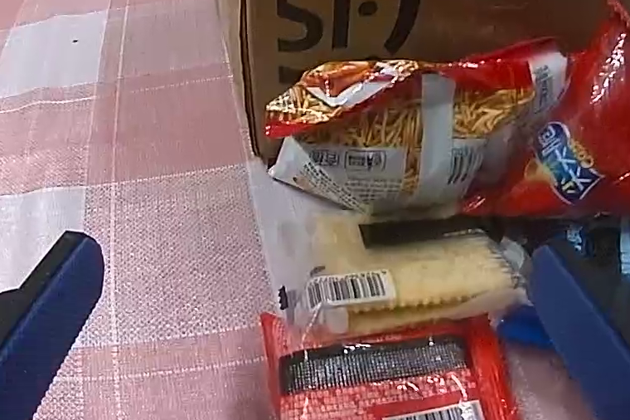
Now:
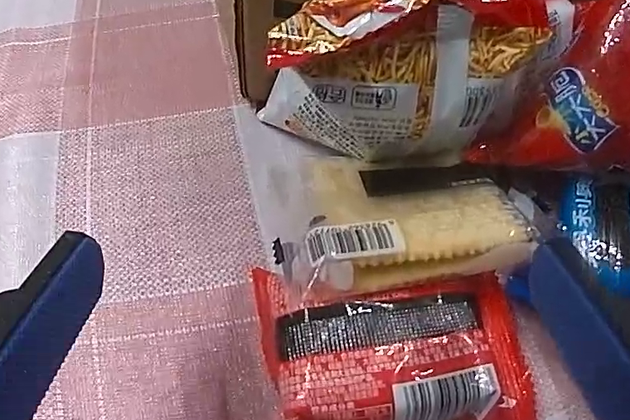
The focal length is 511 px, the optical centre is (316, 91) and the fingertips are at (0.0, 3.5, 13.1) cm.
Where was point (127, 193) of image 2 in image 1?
[147, 244]
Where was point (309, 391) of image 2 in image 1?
out of view
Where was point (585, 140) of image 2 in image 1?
[571, 191]
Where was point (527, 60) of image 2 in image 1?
[511, 119]
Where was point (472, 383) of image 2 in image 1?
[458, 418]
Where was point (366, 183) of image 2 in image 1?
[365, 235]
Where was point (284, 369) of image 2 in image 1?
[285, 403]
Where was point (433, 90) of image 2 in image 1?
[420, 152]
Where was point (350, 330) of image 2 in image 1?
[346, 368]
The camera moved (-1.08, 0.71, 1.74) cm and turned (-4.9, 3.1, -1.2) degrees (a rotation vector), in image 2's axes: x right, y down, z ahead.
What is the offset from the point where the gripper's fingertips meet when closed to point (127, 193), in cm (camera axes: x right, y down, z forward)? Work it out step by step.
In image 1: (147, 244)
Lens distortion: noticeable, but triangulation still works here
Without the rotation = (147, 244) rotated by (4.9, -3.1, 1.2) degrees = (117, 196)
Parallax in x = 117 - 127 = -10 px
Pixels from centre = 117 - 316 = -199 px
Depth = (focal length * move right - pixels from centre * move ahead) / parallax = (511 * (-1.08) - (-199) * 1.74) / (-10) = (-551.88 - (-346.26)) / (-10) = -205.62 / (-10) = 20.6 cm
Right of the camera: about -8.2 cm
Down from the camera: about 4.4 cm
Offset = (right, down, depth) - fingertips = (-8.2, 4.4, 20.6) - (0.0, 3.5, 13.1) = (-8.2, 0.9, 7.5) cm
Would the fingertips close on that exact spot? no
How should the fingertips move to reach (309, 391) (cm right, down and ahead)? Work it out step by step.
In image 1: out of view, so can't triangulate
Depth: about 12.7 cm
Right of the camera: about -0.2 cm
Down from the camera: about 8.5 cm
Offset = (right, down, depth) - fingertips = (-0.2, 8.5, 12.7) - (0.0, 3.5, 13.1) = (-0.2, 5.0, -0.4) cm
Would the fingertips close on that exact spot? no
